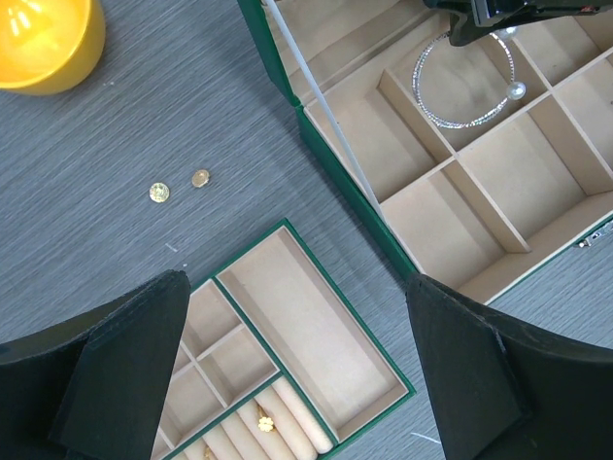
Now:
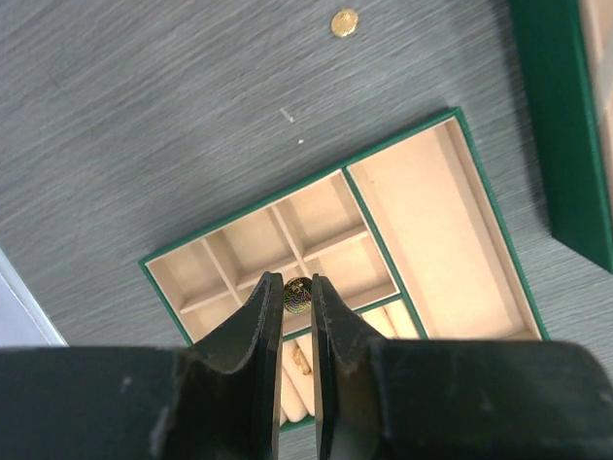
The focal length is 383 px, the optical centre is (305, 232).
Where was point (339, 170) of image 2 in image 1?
[210, 280]
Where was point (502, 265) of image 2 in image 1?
[360, 331]
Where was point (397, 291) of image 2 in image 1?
[277, 370]
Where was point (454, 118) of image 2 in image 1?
[283, 226]
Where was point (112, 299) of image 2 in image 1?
hidden
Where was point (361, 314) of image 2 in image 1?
[254, 397]
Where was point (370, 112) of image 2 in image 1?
[232, 234]
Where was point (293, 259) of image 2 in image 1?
[189, 361]
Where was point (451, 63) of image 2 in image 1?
[280, 191]
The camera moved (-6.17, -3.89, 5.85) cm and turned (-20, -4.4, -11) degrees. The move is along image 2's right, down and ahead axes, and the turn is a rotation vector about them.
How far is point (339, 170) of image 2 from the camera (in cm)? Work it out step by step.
In image 1: (210, 280)
Lens distortion: small
Corrected for the turn = (210, 280) rotated by (20, 4.4, 11) degrees = (244, 129)
Shift in x = 244 - 339 = -95 px
Pixels from centre = 244 - 305 = -61 px
Depth = (focal length * move right - pixels from centre * move ahead) / shift = (383 * (-6.17) - (-61) * 5.85) / (-95) = (-2363.11 - (-356.85)) / (-95) = -2006.26 / (-95) = 21.1 cm
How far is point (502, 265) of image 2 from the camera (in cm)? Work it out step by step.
In image 1: (360, 331)
Lens distortion: small
Corrected for the turn = (360, 331) rotated by (20, 4.4, 11) degrees = (381, 207)
Shift in x = 381 - 502 = -121 px
Pixels from centre = 381 - 305 = 76 px
Depth = (focal length * move right - pixels from centre * move ahead) / shift = (383 * (-6.17) - 76 * 5.85) / (-121) = (-2363.11 - 444.6) / (-121) = -2807.71 / (-121) = 23.2 cm
